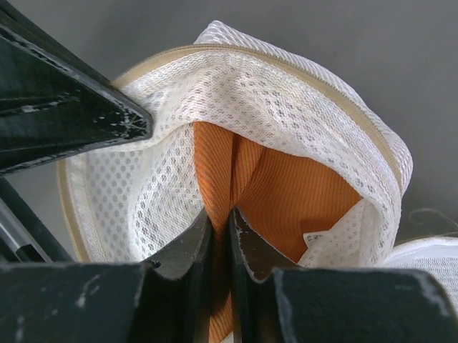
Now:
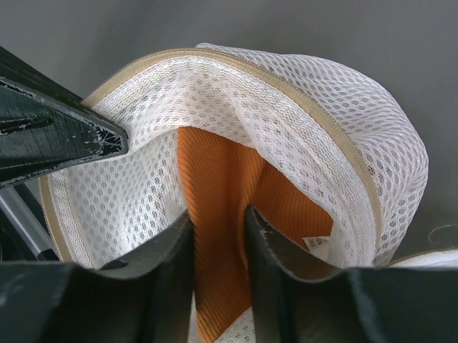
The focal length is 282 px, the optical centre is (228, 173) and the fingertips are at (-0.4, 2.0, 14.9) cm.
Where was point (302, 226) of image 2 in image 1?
[304, 222]
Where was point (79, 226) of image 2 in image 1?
[93, 216]
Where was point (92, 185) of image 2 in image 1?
[107, 175]
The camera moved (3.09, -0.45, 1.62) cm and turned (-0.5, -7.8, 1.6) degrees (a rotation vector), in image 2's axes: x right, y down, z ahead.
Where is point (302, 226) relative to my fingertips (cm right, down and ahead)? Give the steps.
Match in image 1: (304, 222)
Lens distortion: small
Without the rotation = (304, 222) rotated by (0.5, 7.8, -1.6) degrees = (348, 219)
Parallax in x = 348 - 302 = 46 px
Pixels from centre = 348 - 228 = 120 px
Depth = (focal length * move right - pixels from centre * move ahead) / parallax = (282 * 3.09 - 120 * 1.62) / 46 = (871.38 - 194.4) / 46 = 676.98 / 46 = 14.7 cm
Right of the camera = (x - centre x) * depth / focal length = (302 - 228) * 14.7 / 282 = 3.9 cm
Down from the camera = (y - centre y) * depth / focal length = (226 - 173) * 14.7 / 282 = 2.8 cm
Offset = (right, down, depth) - fingertips = (3.9, 2.8, 14.7) - (-0.4, 2.0, 14.9) = (4.3, 0.8, -0.2) cm
If I closed now, would that point be between the fingertips? maybe
